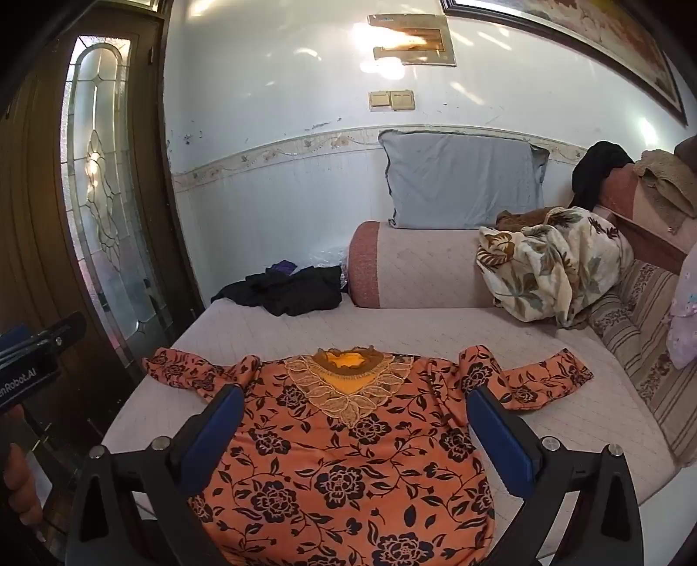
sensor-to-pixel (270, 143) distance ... 36 in
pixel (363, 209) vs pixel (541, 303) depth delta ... 17 in
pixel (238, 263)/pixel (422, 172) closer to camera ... pixel (422, 172)
